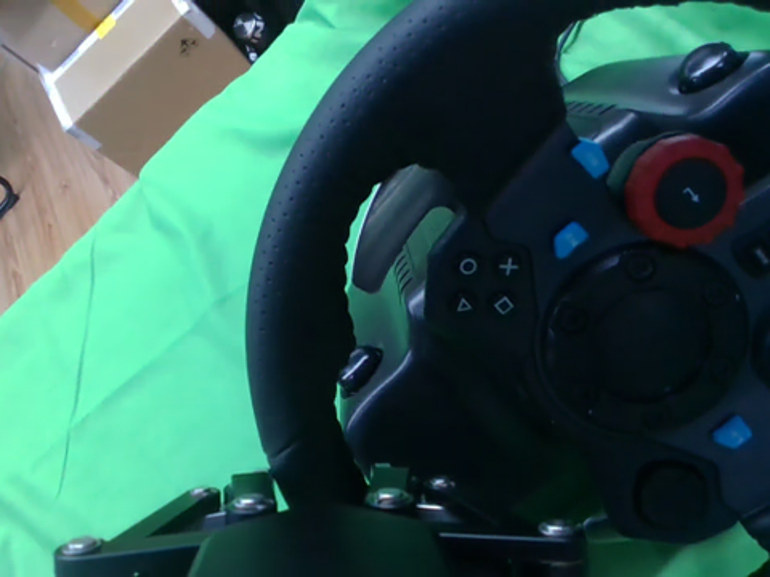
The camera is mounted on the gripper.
- If this photo were mirrored by mistake, on which side of the red knob would the steering wheel appear, right or left?
- Right
- From the camera's view, does putting your hand on the right side of the steering wheel and pushing move the steering wheel toward the red knob?
- No
